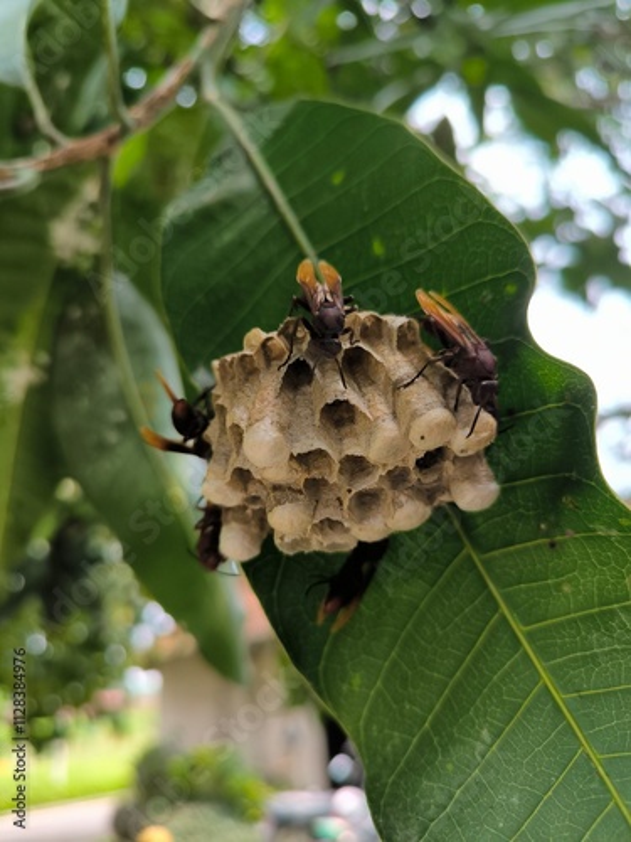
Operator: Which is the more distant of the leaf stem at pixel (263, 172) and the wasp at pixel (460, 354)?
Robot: The leaf stem.
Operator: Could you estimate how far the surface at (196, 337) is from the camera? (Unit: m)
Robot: Around 0.218m.
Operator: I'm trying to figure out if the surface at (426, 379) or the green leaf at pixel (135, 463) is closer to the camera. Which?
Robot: The surface at (426, 379).
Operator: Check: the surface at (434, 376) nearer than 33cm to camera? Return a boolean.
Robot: True
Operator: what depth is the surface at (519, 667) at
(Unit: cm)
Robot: Around 19.4cm.
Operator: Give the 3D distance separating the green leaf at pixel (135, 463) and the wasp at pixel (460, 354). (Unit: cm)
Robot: Around 12.4cm.
